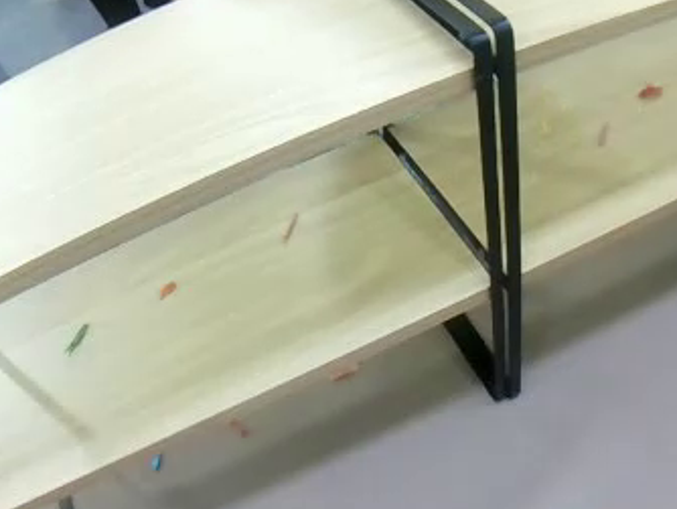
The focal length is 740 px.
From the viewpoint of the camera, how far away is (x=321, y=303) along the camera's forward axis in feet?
1.710

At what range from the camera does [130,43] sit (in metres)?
0.456

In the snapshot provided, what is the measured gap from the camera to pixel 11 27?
3.138 metres

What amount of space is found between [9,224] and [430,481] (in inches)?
15.31

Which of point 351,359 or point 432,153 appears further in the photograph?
point 432,153

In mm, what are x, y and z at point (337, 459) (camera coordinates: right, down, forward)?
(-1, 174, 610)

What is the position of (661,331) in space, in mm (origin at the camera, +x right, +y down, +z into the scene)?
(297, 64, 629)

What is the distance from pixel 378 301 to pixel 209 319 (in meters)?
0.124

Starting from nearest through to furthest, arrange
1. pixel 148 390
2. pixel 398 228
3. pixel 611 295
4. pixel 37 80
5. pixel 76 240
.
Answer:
pixel 76 240 → pixel 37 80 → pixel 148 390 → pixel 398 228 → pixel 611 295

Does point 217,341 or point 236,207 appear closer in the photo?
point 217,341

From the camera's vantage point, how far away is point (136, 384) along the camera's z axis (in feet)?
1.656

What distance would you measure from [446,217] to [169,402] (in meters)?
0.244

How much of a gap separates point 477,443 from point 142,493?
0.301 meters

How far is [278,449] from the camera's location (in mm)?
627

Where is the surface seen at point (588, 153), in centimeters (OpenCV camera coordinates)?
(19.9, -8.4, 56.5)

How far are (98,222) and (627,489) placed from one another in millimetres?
449

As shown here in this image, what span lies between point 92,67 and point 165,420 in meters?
0.240

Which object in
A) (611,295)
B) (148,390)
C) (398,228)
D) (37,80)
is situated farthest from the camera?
(611,295)

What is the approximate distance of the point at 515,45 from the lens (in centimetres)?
37.3

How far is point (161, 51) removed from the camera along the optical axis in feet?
1.446

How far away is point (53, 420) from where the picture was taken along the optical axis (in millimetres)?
499

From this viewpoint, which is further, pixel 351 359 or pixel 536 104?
pixel 536 104

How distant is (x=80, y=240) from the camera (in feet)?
1.137
